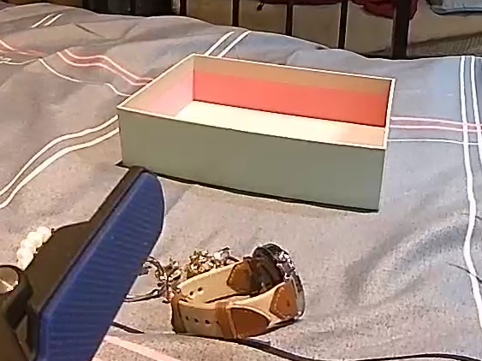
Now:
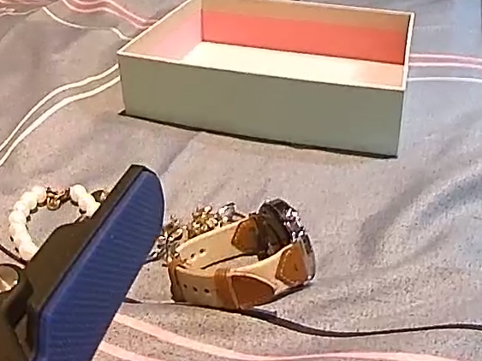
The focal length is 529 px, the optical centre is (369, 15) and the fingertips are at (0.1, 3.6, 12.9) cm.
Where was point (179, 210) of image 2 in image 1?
[177, 253]
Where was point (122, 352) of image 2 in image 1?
out of view
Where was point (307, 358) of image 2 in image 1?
out of view
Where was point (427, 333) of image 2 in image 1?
out of view
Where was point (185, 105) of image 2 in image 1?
[179, 159]
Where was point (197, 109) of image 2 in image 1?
[191, 163]
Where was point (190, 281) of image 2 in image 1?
[192, 313]
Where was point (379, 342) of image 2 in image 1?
out of view
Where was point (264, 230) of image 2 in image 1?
[258, 271]
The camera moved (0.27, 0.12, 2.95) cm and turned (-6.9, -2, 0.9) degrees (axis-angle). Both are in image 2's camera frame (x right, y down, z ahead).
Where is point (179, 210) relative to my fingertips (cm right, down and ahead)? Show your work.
Match in image 1: (177, 253)
Lens distortion: too large to triangulate
Depth by eye ≈ 25.4 cm
Right of the camera ≈ -10.1 cm
Down from the camera ≈ 10.4 cm
Offset = (right, down, depth) - fingertips = (-10.1, 10.4, 25.4) - (0.1, 3.6, 12.9) = (-10.2, 6.8, 12.5) cm
Between the fingers? no
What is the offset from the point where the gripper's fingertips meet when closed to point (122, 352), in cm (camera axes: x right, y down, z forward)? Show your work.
Match in image 1: out of view, so can't triangulate
Depth by eye ≈ 15.0 cm
Right of the camera ≈ -9.1 cm
Down from the camera ≈ 12.4 cm
Offset = (right, down, depth) - fingertips = (-9.1, 12.4, 15.0) - (0.1, 3.6, 12.9) = (-9.2, 8.8, 2.1) cm
Between the fingers? no
